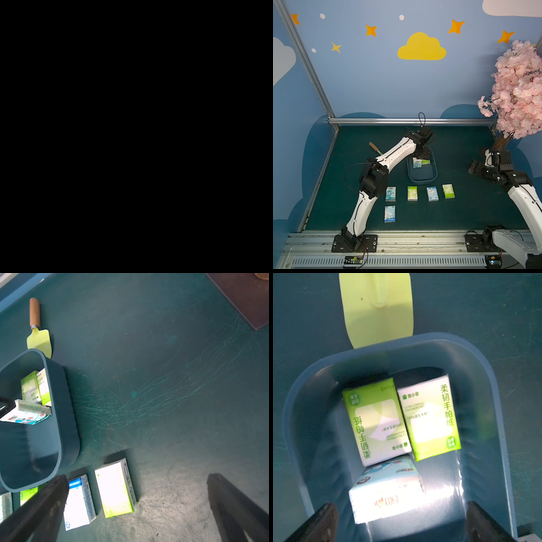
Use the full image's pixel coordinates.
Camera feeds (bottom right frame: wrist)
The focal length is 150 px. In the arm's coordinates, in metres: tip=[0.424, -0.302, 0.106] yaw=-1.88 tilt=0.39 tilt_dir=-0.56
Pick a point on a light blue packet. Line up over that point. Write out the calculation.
Light blue packet: pixel (387, 496)
Spot straight below the gripper: (399, 485)
Gap right in the picture ≈ -0.010 m
Gap up in the picture ≈ -0.006 m
Picture right, in the arm's axes = (cos(yaw), sin(yaw)) = (cos(-1.88), sin(-1.88)) = (-0.304, -0.953)
Picture up, in the arm's axes = (-sin(yaw), cos(yaw)) = (0.953, -0.304)
Move = gap right · picture right + gap up · picture up = -0.010 · (-0.304, -0.953) + (-0.006) · (0.953, -0.304) = (-0.003, 0.011) m
Goal = tip + move = (0.424, -0.302) + (-0.003, 0.011) = (0.421, -0.291) m
Length of the move = √((-0.003)² + 0.011²) = 0.011 m
Lined up to begin with (within 0.02 m)? 0.011 < 0.02, so yes
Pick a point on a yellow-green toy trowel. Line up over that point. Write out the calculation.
Yellow-green toy trowel: pixel (378, 307)
Spot straight below the gripper: (399, 485)
Gap right in the picture ≈ -0.016 m
Gap up in the picture ≈ 0.147 m
Picture right, in the arm's axes = (cos(yaw), sin(yaw)) = (cos(-1.88), sin(-1.88)) = (-0.304, -0.953)
Picture up, in the arm's axes = (-sin(yaw), cos(yaw)) = (0.953, -0.304)
Move = gap right · picture right + gap up · picture up = -0.016 · (-0.304, -0.953) + 0.147 · (0.953, -0.304) = (0.145, -0.029) m
Goal = tip + move = (0.424, -0.302) + (0.145, -0.029) = (0.569, -0.331) m
Length of the move = √(0.145² + (-0.029)²) = 0.148 m
Lined up to begin with (within 0.02 m)? 0.148 ≥ 0.02, so no
